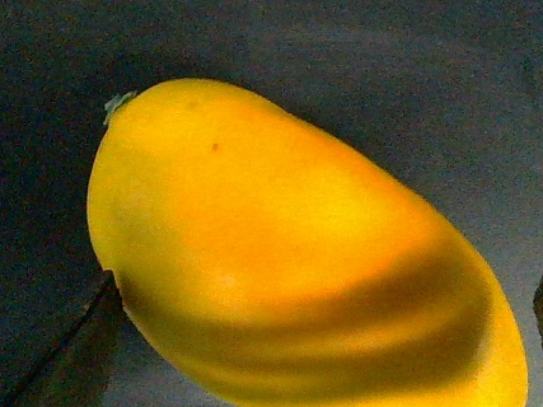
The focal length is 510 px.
Input: Is the spot at (61,372) nearer than 40 millimetres to the camera or not? Write 1 for yes and 0 for no.
Output: 0
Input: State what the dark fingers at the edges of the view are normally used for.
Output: They are normally used for grasping and holding objects.
Input: How far is the mango at (289,241) to the spot at (111,275), in mm? Reply in plain English.
Output: roughly 34 millimetres
Input: distance from camera to the spot at (462,45), in mm? Reply in plain English.
Output: Roughly 154 millimetres.
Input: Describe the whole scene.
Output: A smooth, oval yellow-orange fruit lies at an angle on a dark surface, with a small stem remnant at its upper left end. Shadows fall across its lower right part, and dark gripper fingers show at the left and right edges of the view.
Input: how far away is the spot at (415,3) from the camera in this shot
Answer in mm. Reply in plain English.
Output: Depth: 151 millimetres.
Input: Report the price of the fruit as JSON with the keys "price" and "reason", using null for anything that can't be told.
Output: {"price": null, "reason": "The photo does not show what the fruit costs."}
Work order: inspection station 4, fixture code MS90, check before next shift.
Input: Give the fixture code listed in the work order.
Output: The fixture code is MS90.
